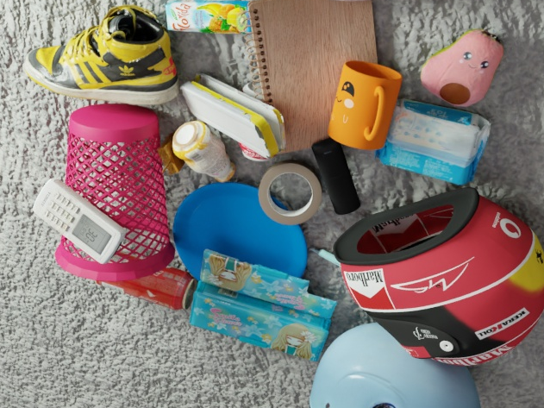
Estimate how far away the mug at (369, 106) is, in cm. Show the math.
Opposite edges: (375, 63), (353, 148)
Physical size: about 11.2 cm
Apparent size = sqrt((375 - 353)^2 + (148 - 63)^2) = 88 px
Focal length: about 790 px
Distance from the camera = focal length * physical size / apparent size = 790 * 11.2 / 88 = 100.5 cm
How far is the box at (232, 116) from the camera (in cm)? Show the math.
Opposite edges: (182, 84), (284, 147)
Physical size: about 16.5 cm
Apparent size = sqrt((284 - 182)^2 + (147 - 84)^2) = 120 px
Distance from the camera = focal length * physical size / apparent size = 790 * 16.5 / 120 = 108.6 cm
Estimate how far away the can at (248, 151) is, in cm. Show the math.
Opposite edges: (245, 83), (255, 161)
Physical size: about 11.1 cm
Apparent size = sqrt((255 - 245)^2 + (161 - 83)^2) = 79 px
Distance from the camera = focal length * physical size / apparent size = 790 * 11.1 / 79 = 111.0 cm
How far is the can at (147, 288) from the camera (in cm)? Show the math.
Opposite edges: (99, 282), (184, 309)
Physical size: about 15.0 cm
Apparent size = sqrt((184 - 99)^2 + (309 - 282)^2) = 89 px
Distance from the camera = focal length * physical size / apparent size = 790 * 15.0 / 89 = 133.1 cm
